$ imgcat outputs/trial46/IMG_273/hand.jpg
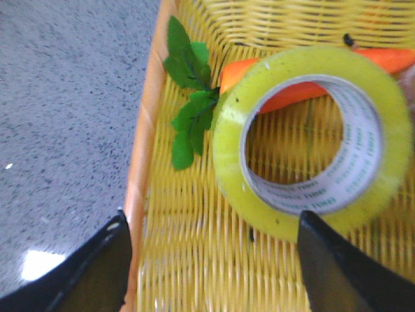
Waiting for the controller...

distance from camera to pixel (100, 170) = 26.9 centimetres
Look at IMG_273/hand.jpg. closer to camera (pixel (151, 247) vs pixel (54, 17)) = pixel (151, 247)
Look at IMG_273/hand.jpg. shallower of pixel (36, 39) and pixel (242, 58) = pixel (242, 58)
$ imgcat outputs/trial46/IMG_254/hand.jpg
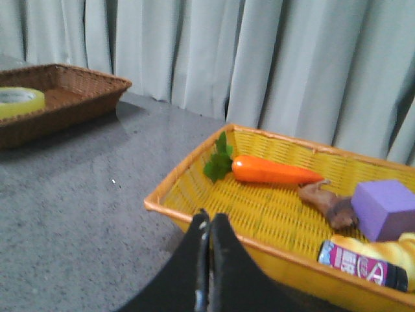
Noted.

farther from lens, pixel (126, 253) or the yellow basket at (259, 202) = the yellow basket at (259, 202)
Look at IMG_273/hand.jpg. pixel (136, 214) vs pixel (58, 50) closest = pixel (136, 214)
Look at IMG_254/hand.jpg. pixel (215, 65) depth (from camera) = 69.0 centimetres
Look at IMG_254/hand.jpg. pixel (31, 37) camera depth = 94.4 centimetres
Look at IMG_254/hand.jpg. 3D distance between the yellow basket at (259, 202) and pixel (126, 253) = 19.8 centimetres
